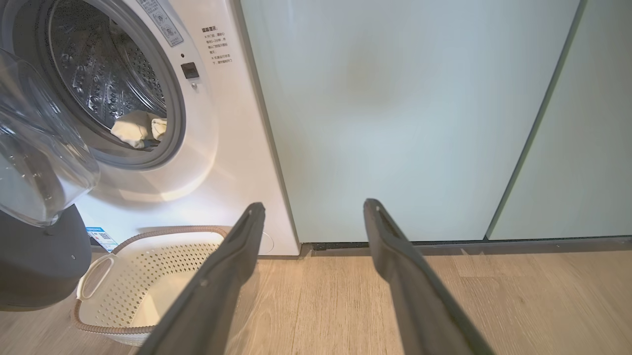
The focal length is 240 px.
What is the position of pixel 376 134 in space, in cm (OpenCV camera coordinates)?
(9.9, -10.3, 40.5)

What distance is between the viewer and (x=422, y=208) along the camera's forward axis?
0.501 m

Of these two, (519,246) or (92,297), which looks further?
(519,246)

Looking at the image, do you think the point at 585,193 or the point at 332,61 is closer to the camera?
the point at 332,61

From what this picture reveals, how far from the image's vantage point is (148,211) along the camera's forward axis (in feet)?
1.923

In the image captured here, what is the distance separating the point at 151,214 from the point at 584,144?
88.7cm

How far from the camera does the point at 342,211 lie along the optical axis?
0.524m

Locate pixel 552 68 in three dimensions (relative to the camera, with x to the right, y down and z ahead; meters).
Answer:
(0.326, -0.177, 0.319)

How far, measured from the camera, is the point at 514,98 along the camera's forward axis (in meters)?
0.348

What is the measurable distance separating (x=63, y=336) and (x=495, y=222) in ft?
3.528

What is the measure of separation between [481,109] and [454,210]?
213 millimetres

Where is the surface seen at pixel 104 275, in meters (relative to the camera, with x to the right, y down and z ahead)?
(-0.486, 0.182, 0.538)

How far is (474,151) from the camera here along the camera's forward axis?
40.9 cm

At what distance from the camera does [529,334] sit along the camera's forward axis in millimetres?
466

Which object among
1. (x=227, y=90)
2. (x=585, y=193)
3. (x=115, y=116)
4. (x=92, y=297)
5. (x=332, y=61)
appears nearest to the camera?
(x=332, y=61)

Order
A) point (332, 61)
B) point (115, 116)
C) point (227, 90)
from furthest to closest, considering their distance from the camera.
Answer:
point (115, 116) > point (227, 90) > point (332, 61)

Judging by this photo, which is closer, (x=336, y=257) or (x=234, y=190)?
(x=234, y=190)

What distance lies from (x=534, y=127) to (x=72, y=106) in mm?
902

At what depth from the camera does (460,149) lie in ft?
1.340

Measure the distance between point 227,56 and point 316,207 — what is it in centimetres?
31.4

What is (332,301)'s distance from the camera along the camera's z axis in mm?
572

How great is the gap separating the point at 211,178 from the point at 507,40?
20.86 inches

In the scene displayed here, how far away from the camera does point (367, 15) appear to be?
0.301 m
